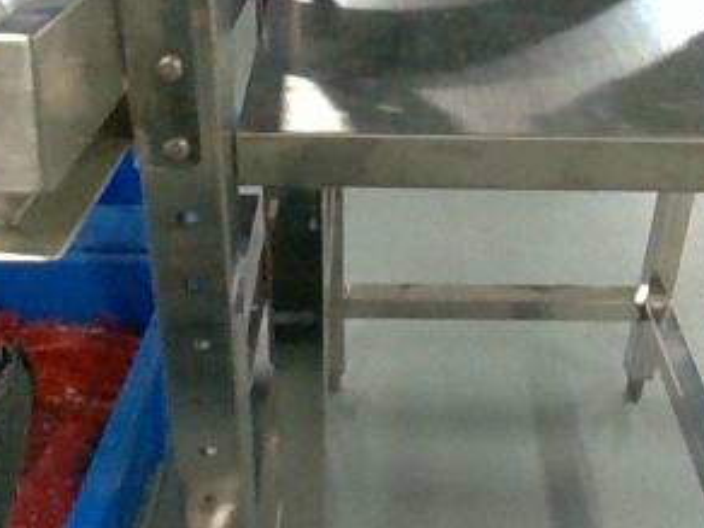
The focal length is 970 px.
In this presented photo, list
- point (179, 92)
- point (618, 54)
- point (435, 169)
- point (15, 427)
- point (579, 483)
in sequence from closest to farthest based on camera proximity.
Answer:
point (15, 427) < point (179, 92) < point (435, 169) < point (618, 54) < point (579, 483)

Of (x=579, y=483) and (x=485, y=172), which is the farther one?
(x=579, y=483)

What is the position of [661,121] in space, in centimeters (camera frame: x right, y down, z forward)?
(19.4, -8.9, 60.4)

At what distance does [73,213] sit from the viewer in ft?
1.478

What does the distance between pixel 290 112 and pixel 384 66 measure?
0.097 metres

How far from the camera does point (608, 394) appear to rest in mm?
1546

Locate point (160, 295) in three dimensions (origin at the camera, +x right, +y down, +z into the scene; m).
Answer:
(-0.119, 0.019, 0.603)

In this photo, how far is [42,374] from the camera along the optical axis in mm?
965

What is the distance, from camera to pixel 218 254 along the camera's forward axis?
58.6 centimetres

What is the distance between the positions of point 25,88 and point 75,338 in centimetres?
64.0

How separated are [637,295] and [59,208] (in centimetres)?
112.9

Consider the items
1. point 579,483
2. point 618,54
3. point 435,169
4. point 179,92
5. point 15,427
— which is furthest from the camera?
point 579,483

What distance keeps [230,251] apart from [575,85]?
0.258 m

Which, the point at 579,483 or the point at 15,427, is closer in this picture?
the point at 15,427

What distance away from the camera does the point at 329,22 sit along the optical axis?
73.2 centimetres

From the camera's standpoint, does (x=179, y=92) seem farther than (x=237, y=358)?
No

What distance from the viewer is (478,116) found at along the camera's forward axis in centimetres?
60.7

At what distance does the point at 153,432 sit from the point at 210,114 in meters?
0.416

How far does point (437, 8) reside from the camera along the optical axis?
2.498ft

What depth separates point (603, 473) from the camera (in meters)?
1.415

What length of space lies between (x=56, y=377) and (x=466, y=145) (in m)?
0.558

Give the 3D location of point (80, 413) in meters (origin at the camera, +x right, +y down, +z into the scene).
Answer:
(-0.265, 0.145, 0.956)

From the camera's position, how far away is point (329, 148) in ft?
1.915
